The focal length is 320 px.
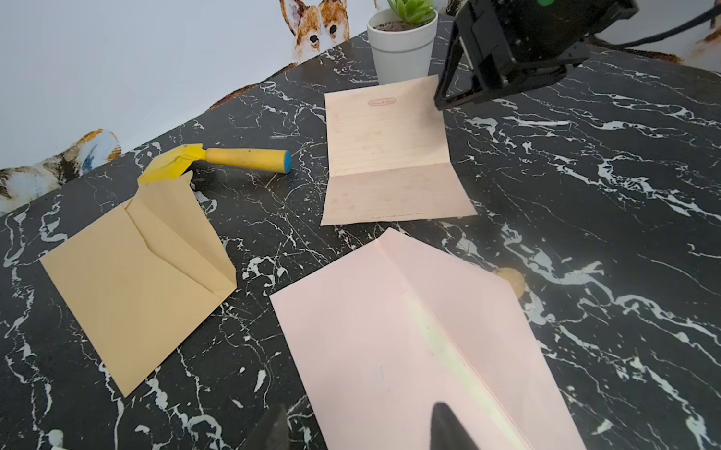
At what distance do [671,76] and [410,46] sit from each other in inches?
13.45

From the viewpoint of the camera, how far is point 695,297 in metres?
0.236

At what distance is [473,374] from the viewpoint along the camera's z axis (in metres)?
0.220

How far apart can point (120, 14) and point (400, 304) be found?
497 mm

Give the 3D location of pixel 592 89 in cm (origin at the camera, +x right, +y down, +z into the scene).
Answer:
(30.0, -16.3, 42.3)

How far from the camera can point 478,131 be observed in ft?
1.302

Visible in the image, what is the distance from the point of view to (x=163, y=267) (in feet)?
1.025

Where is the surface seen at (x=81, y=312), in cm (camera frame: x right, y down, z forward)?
(-25.6, 7.6, 29.3)

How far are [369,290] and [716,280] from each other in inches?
10.45

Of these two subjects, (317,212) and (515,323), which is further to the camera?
(317,212)

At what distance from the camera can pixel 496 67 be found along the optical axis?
24.2 cm

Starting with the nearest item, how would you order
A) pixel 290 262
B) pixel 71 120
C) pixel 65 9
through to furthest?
pixel 290 262 < pixel 65 9 < pixel 71 120

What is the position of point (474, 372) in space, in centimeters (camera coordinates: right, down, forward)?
(7.9, 9.6, 22.1)

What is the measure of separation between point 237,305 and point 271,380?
74mm

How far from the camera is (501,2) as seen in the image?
235mm

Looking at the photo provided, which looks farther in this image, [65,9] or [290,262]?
[65,9]

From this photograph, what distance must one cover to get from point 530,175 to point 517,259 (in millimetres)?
107

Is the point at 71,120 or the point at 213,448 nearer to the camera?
the point at 213,448

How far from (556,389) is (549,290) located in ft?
0.238

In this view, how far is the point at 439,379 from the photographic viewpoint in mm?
221

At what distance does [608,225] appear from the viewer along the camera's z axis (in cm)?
28.6

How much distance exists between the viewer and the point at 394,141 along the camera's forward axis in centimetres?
38.0

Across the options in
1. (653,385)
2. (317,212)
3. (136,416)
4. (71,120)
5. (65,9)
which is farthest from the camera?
(71,120)
